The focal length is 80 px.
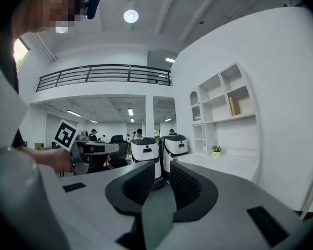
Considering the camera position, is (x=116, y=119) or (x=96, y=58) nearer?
(x=96, y=58)

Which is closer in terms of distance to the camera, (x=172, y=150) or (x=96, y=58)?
(x=172, y=150)

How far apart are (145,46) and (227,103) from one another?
4.39 m

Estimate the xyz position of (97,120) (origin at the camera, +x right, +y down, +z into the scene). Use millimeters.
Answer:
(-4619, -313, 5651)

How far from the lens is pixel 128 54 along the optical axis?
9.727 feet

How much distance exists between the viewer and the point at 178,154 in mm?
1732

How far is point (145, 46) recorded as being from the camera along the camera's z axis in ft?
9.71

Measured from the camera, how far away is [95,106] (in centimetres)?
353.2

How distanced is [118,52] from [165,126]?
5.29m

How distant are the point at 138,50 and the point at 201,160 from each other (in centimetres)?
492.6

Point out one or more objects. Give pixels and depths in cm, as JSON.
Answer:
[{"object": "book", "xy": [233, 106], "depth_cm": 70.5}]

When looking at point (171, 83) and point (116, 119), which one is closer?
point (171, 83)

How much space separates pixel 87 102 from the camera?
3134 mm

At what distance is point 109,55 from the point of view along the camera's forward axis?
271.4 centimetres

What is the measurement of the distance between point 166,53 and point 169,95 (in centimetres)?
268.4

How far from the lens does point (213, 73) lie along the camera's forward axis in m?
1.11

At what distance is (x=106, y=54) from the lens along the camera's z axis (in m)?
2.67

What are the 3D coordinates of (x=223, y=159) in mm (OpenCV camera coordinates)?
(851, 455, 813)
